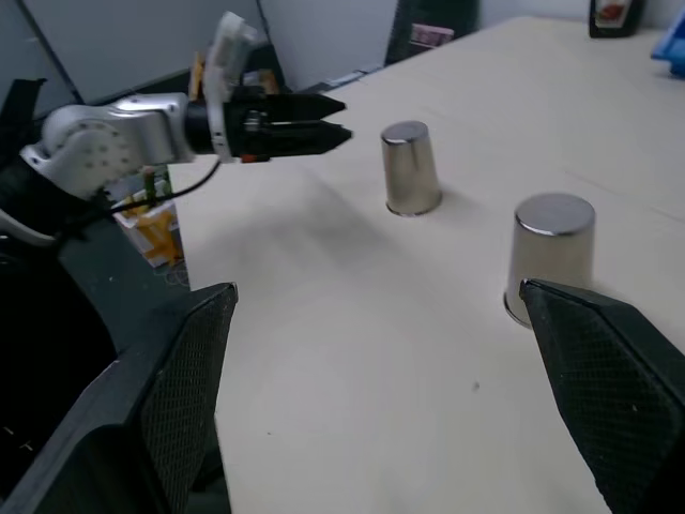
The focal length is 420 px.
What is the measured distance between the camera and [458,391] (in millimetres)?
260

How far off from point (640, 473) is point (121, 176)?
0.391 m

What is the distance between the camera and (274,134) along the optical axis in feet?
1.098

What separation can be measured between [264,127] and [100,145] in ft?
0.442

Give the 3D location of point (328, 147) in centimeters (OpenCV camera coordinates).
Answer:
(-0.7, -8.9, 34.2)

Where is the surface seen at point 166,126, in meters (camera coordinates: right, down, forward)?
(-0.142, -0.109, 0.349)

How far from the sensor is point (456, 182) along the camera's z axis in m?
0.446

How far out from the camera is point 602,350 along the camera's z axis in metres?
0.072

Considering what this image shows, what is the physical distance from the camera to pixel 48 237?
0.358 metres

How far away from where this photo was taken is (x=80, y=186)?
35.0 cm

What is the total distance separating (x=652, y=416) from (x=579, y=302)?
24 millimetres

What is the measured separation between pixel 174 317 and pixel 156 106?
12.76 inches

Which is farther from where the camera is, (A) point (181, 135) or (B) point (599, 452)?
(A) point (181, 135)

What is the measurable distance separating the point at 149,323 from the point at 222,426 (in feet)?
0.774

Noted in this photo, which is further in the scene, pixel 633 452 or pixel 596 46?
pixel 596 46

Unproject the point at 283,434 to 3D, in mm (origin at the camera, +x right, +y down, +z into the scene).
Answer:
(-34, 112, 267)

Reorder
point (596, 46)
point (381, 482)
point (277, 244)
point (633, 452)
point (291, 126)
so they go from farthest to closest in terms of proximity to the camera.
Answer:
point (596, 46) > point (277, 244) > point (291, 126) > point (381, 482) > point (633, 452)

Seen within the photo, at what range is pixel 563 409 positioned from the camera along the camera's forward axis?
0.084m

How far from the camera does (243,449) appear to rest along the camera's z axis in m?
0.266

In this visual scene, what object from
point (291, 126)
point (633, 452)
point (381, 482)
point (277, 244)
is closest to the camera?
point (633, 452)

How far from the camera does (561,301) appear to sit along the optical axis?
0.087 meters

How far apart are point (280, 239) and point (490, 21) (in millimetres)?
814

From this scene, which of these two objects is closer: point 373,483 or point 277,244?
point 373,483
